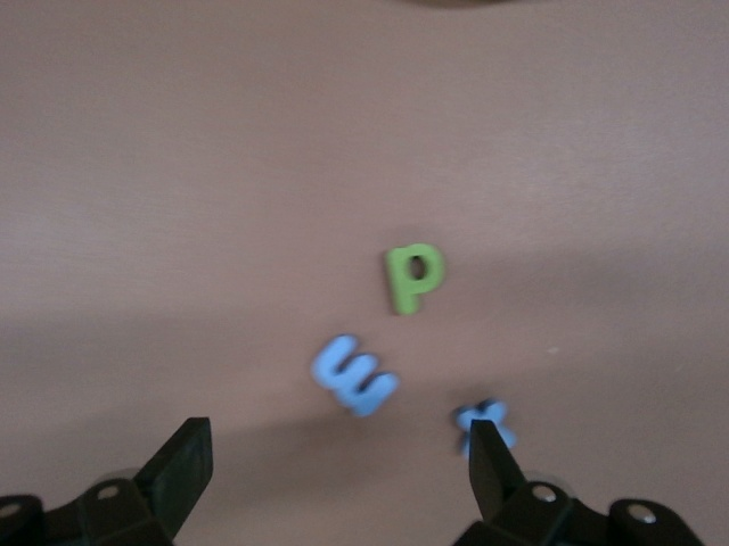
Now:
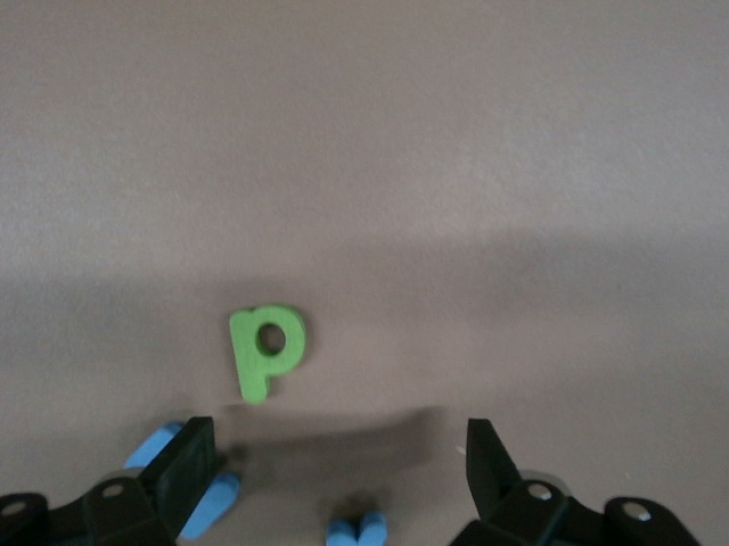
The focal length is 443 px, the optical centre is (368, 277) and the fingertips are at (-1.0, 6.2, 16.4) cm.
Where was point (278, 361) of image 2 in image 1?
[422, 284]
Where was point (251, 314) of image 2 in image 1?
[403, 250]
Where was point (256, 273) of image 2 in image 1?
[402, 222]
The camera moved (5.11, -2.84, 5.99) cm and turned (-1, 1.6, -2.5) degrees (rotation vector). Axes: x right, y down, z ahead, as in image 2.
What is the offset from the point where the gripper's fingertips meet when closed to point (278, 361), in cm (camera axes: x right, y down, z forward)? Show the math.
In image 1: (422, 284)
Lens distortion: small
Without the rotation = (422, 284) rotated by (1, -1.6, 2.5) degrees = (409, 278)
Shift in x = 409 - 278 = 131 px
Pixels from centre = 409 - 368 = 41 px
Depth = (focal length * move right - pixels from centre * move ahead) / shift = (443 * 5.11 - 41 * 5.99) / 131 = (2263.73 - 245.59) / 131 = 2018.14 / 131 = 15.4 cm
Right of the camera = (x - centre x) * depth / focal length = (278 - 368) * 15.4 / 443 = -3.1 cm
Down from the camera = (y - centre y) * depth / focal length = (361 - 277) * 15.4 / 443 = 2.9 cm
From the fingertips = (right, down, depth) - fingertips = (-3.1, 2.9, 15.4) - (-1.0, 6.2, 16.4) = (-2.1, -3.3, -1.0) cm
Between the fingers? no
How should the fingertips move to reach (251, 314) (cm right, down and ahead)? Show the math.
In image 1: (403, 250)
Lens distortion: small
Without the rotation = (403, 250) rotated by (1, -1.6, 2.5) degrees = (392, 244)
Shift in x = 392 - 251 = 141 px
Pixels from centre = 392 - 368 = 24 px
Depth = (focal length * move right - pixels from centre * move ahead) / shift = (443 * 5.11 - 24 * 5.99) / 141 = (2263.73 - 143.76) / 141 = 2119.97 / 141 = 15.0 cm
Right of the camera = (x - centre x) * depth / focal length = (251 - 368) * 15.0 / 443 = -4.0 cm
Down from the camera = (y - centre y) * depth / focal length = (314 - 277) * 15.0 / 443 = 1.3 cm
From the fingertips = (right, down, depth) - fingertips = (-4.0, 1.3, 15.0) - (-1.0, 6.2, 16.4) = (-3.0, -4.9, -1.4) cm
Between the fingers? no
